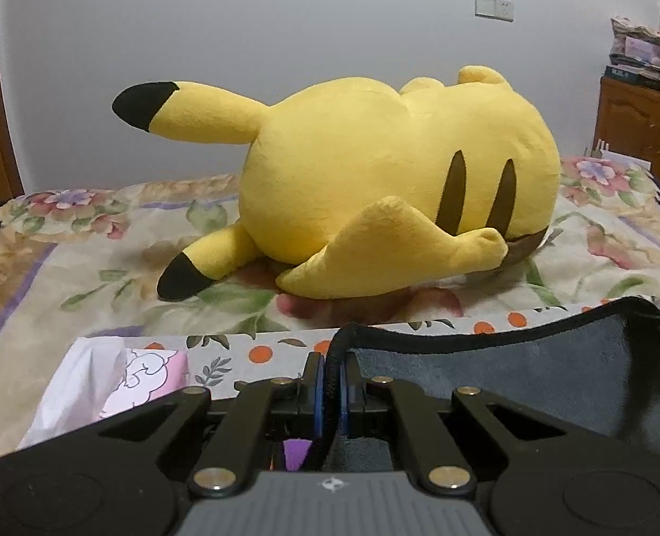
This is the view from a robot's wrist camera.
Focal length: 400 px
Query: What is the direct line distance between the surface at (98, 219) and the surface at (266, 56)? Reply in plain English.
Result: About 0.952 metres.
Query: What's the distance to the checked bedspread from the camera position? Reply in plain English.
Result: This photo doesn't show any checked bedspread.
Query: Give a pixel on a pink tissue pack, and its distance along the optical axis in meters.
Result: (122, 390), 0.219 metres
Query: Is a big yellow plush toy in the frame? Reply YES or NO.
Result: YES.
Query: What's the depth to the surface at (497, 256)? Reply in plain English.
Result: It's about 0.388 metres away.
